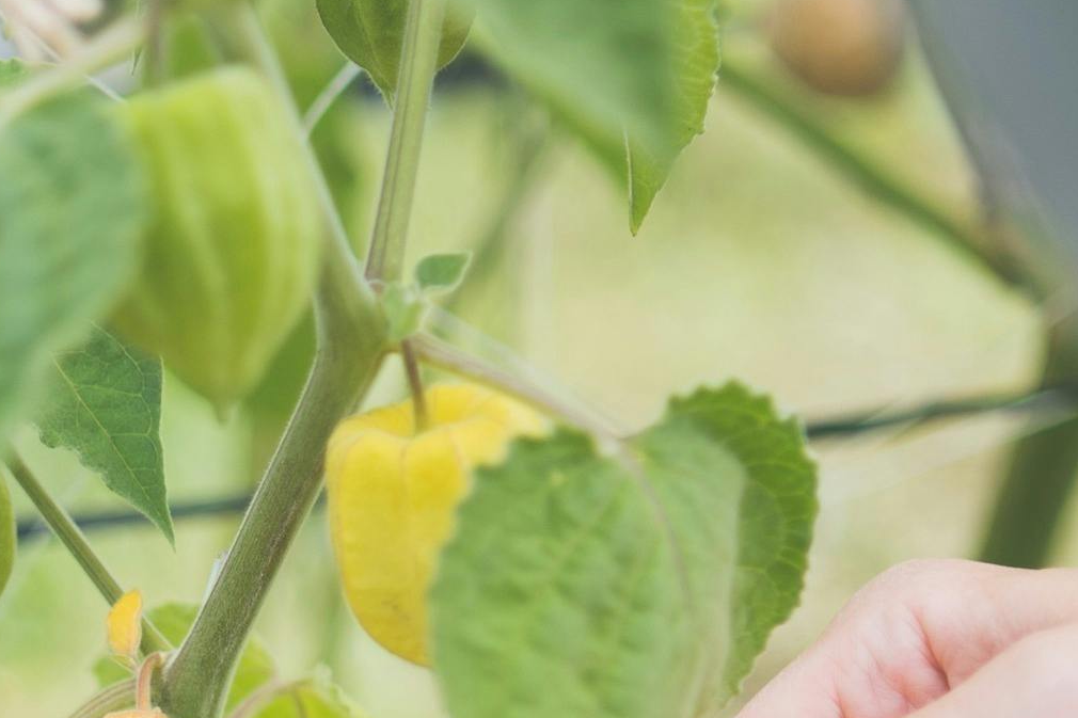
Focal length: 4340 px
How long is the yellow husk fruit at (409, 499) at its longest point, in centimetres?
4.6 cm.
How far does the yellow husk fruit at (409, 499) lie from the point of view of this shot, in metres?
0.761 m.
